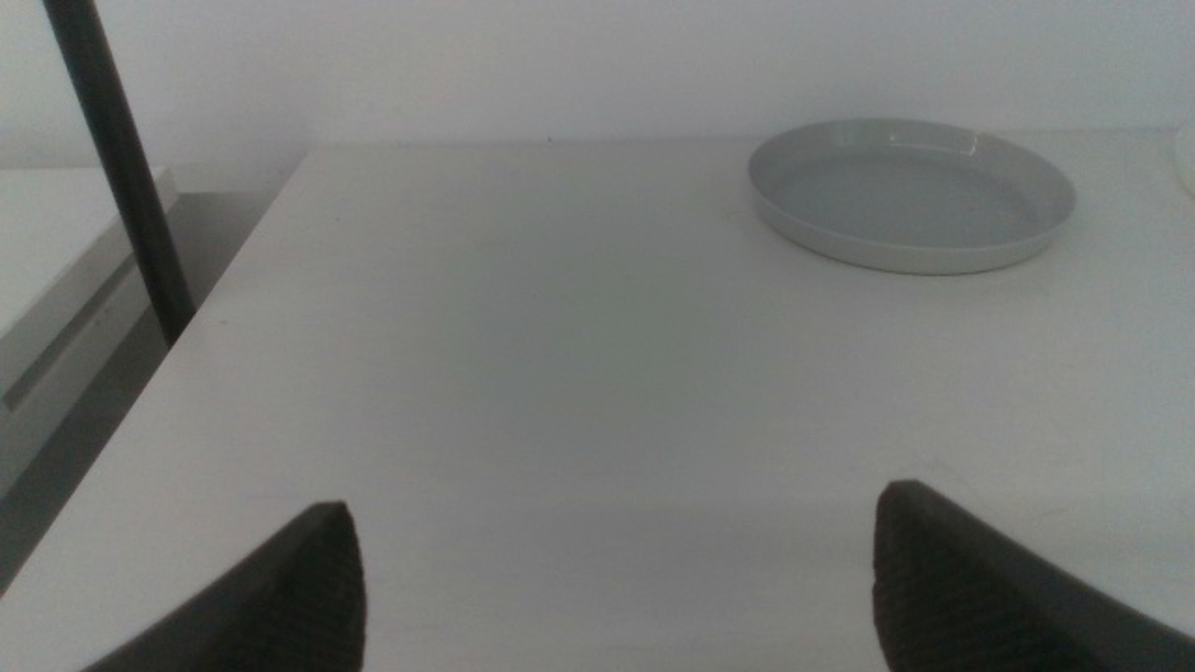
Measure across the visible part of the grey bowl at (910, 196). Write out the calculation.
Physical size ≈ 18.3 cm
Edge pixels: (751, 179), (1068, 214)
Size in the image = √((1068 - 751)² + (214 - 179)²) = 319 px
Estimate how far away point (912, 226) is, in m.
0.503
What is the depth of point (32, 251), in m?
0.505
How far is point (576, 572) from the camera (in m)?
0.294
